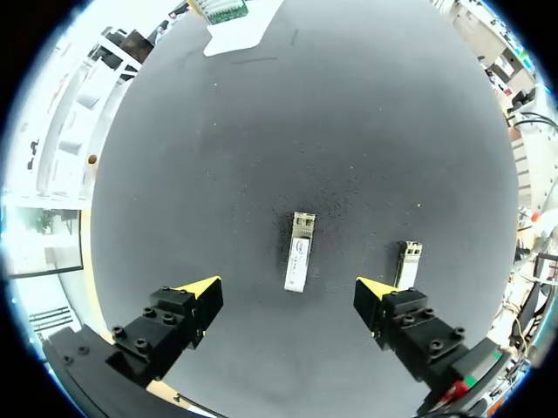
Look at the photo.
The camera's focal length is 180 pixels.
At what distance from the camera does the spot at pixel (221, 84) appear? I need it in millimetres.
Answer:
154 mm
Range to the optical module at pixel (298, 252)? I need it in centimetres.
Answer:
12.6 cm
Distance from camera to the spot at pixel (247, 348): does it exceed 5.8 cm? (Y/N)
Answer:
Y
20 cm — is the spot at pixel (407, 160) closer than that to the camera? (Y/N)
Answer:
Y
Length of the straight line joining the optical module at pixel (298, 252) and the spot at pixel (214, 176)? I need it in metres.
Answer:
0.095 m
